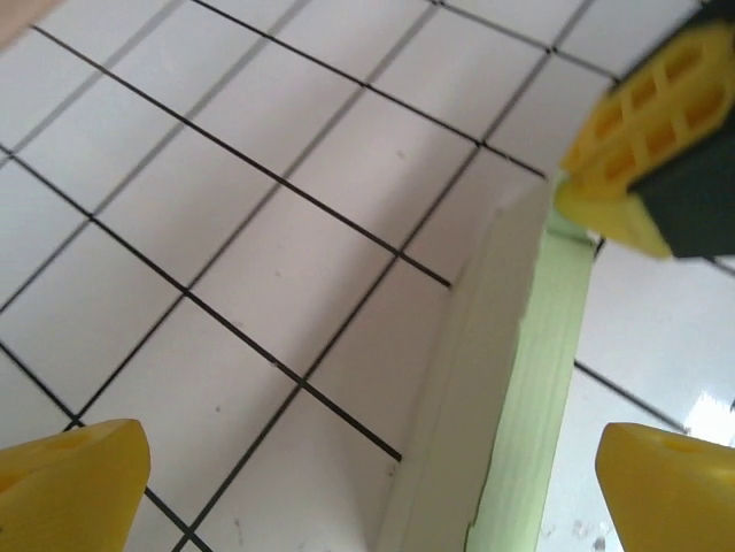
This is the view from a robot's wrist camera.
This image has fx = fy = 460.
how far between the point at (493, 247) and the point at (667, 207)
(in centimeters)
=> 6.3
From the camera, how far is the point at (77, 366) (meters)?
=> 0.287
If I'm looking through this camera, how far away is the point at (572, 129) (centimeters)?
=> 31.1
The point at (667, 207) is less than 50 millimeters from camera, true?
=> No
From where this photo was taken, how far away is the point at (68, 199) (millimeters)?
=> 333
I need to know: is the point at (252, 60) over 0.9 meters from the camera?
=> No
